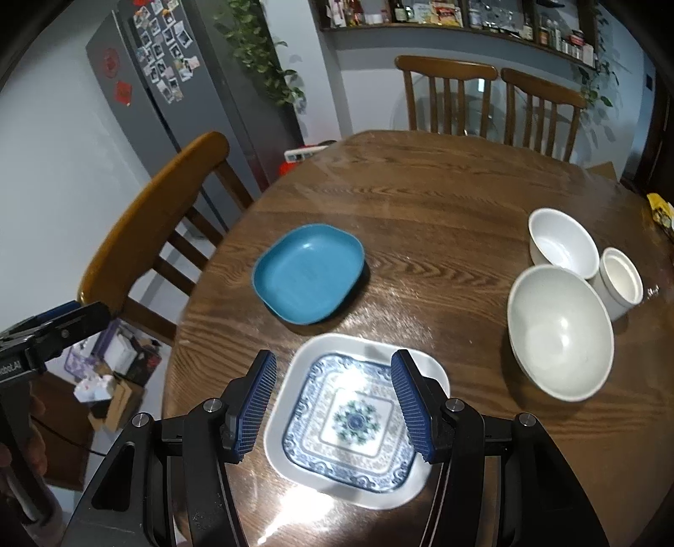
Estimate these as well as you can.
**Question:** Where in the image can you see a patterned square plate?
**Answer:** (358,416)

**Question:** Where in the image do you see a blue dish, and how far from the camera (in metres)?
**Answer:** (309,273), 0.32 meters

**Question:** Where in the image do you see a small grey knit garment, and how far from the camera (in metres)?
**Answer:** Not in frame

